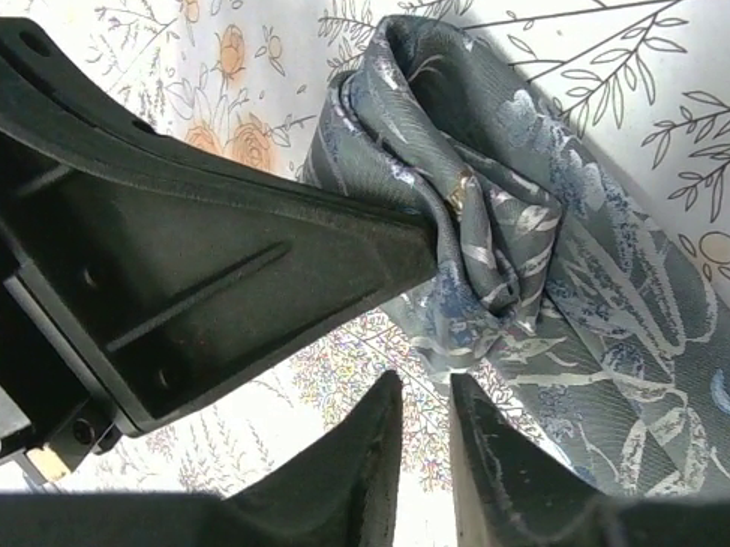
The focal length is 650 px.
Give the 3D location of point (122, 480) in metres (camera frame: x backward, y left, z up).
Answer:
(-0.463, 0.168, -0.145)

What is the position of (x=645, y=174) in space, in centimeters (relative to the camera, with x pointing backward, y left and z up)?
(-13.7, -6.1, 2.2)

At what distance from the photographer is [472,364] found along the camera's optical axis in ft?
0.572

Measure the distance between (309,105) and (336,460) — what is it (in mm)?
158

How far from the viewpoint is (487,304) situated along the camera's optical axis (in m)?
0.153

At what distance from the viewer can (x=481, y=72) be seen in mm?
160

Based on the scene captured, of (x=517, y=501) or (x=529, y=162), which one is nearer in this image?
(x=517, y=501)

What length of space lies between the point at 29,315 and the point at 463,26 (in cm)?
12.5

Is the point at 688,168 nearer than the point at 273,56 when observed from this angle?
Yes

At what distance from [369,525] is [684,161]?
101 mm

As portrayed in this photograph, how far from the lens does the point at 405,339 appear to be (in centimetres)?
20.6

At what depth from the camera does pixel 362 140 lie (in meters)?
0.169

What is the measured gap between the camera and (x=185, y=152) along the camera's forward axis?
168 mm

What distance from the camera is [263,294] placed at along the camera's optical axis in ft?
0.536

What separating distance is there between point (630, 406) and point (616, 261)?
0.033 metres

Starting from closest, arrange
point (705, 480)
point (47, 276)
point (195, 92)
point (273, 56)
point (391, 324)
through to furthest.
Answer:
point (705, 480)
point (47, 276)
point (391, 324)
point (273, 56)
point (195, 92)

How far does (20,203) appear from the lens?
150 mm

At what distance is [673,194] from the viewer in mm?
132

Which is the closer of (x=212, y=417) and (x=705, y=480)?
(x=705, y=480)

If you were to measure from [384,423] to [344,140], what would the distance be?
90 mm

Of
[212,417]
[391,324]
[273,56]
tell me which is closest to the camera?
[391,324]

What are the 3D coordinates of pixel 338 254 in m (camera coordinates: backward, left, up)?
(-0.160, 0.006, 0.005)
